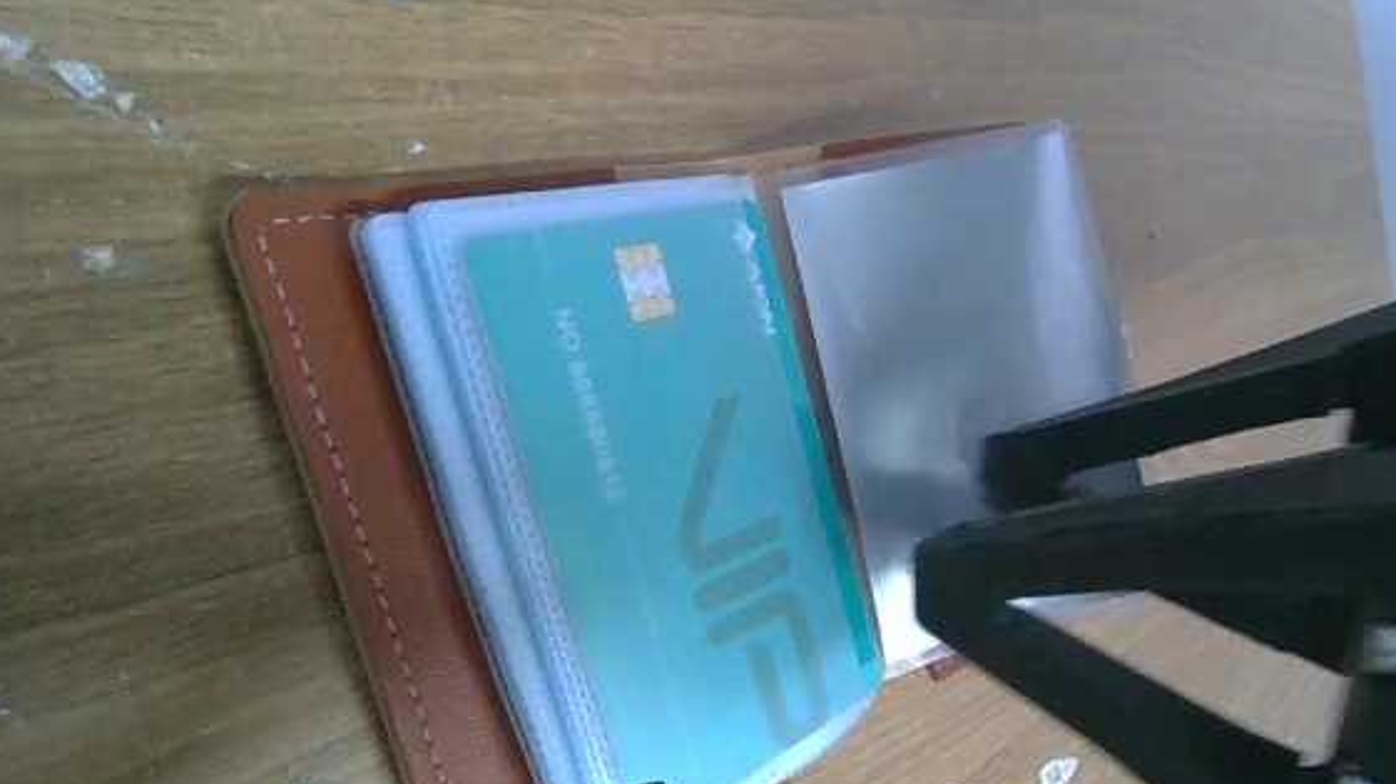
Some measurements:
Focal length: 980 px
> Which lateral direction should the brown wallet be displaced in so that it is horizontally centred in the frame, the camera remaining stationary?
Right.
> Vertical direction only, in the image: which way is the brown wallet from the teal credit card, up or down?
Down.
